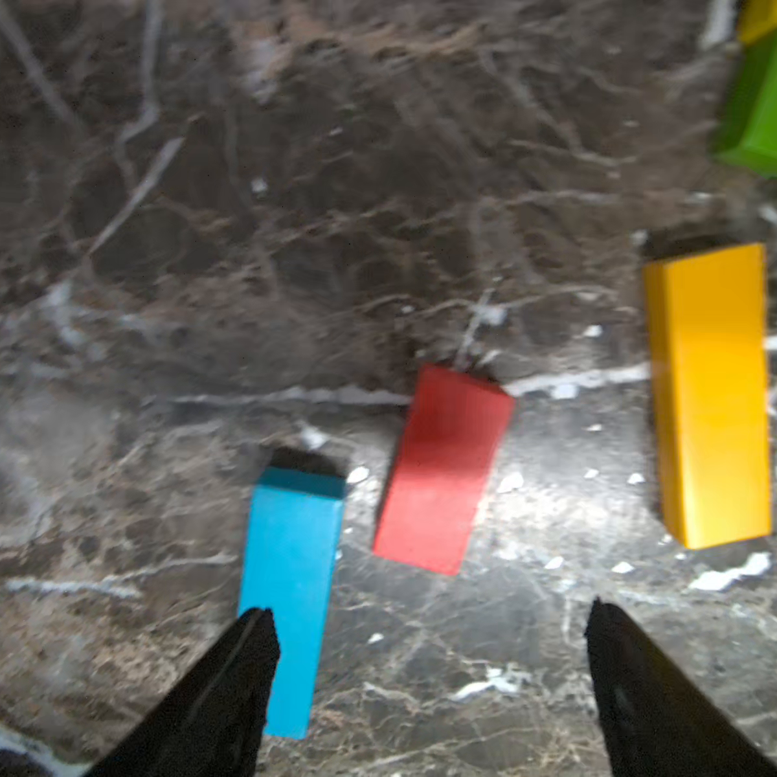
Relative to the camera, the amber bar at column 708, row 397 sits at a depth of 13.5 cm.
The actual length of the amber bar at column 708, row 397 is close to 9.0 cm.
